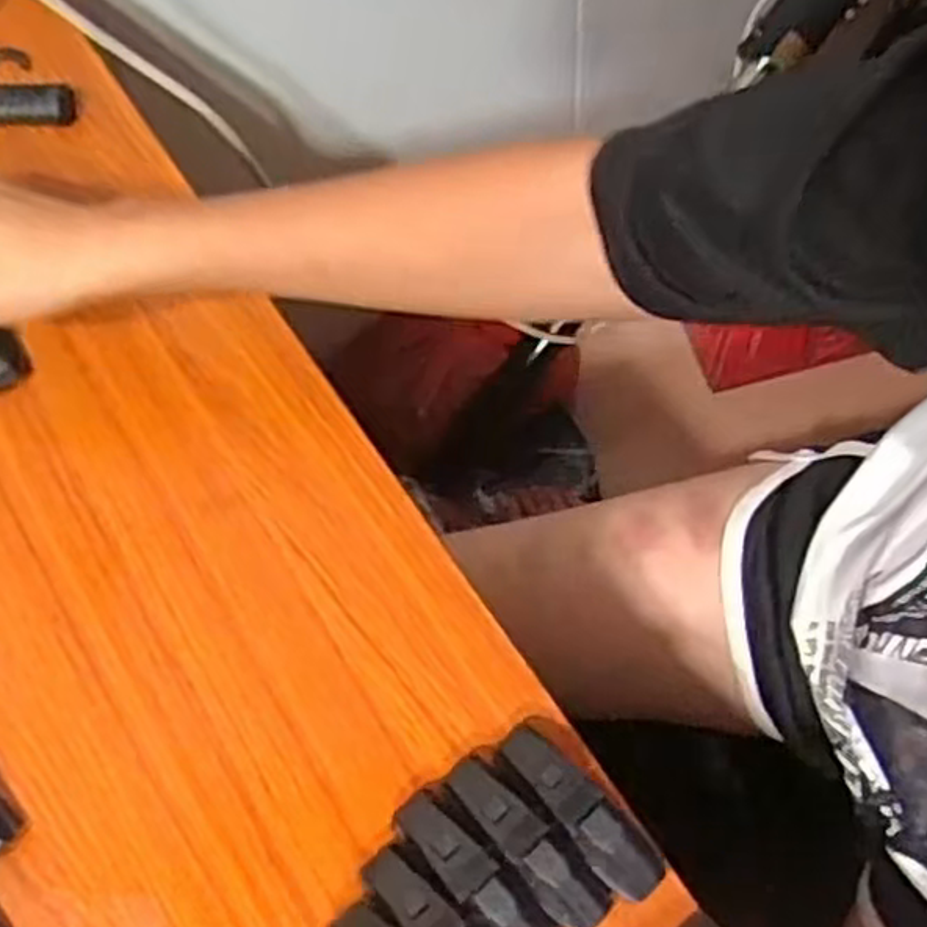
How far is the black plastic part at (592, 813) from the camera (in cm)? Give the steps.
Edges: (517, 727), (651, 891)
True size ~ 7.7 cm
Size in the image = sqrt((651 - 517)**2 + (891 - 727)**2) = 212 px
Focal length ~ 1030 px
Distance = focal length * true size / size in the image = 1030 * 7.7 / 212 = 37.4 cm
